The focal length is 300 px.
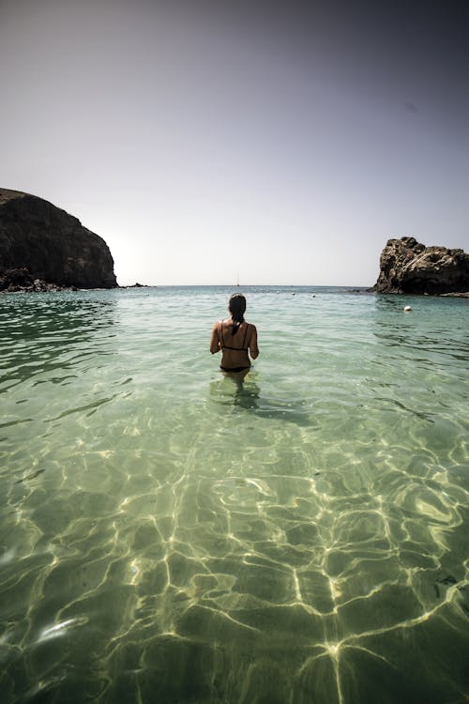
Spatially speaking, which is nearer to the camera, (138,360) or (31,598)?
(31,598)

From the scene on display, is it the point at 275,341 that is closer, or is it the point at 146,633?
the point at 146,633

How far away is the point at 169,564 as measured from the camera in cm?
262

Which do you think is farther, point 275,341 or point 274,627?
point 275,341

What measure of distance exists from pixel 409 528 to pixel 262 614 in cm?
170

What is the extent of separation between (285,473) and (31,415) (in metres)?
4.47

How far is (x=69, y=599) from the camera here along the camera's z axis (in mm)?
2330

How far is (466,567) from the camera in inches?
100

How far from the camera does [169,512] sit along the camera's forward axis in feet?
10.4

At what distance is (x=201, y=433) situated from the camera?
187 inches

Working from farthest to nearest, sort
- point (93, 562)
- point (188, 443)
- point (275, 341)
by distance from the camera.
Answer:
point (275, 341) → point (188, 443) → point (93, 562)

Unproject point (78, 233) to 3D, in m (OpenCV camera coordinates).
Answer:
(-40.64, -30.88, 77.69)

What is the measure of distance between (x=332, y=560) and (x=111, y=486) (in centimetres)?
251

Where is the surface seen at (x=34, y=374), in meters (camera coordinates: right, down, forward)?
(-4.90, 0.56, 7.30)

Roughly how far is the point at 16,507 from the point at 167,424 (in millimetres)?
2219

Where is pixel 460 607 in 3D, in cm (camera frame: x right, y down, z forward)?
(170, 193, 225)

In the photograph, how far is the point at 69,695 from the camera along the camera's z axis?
179 centimetres

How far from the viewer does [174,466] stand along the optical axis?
3.94 meters

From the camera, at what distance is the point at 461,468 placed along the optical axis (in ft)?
12.7

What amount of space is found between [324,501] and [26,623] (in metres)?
2.76

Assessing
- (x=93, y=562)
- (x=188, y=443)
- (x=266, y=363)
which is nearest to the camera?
(x=93, y=562)

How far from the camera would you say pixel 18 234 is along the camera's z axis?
63.4 m

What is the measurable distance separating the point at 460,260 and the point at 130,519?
213 ft
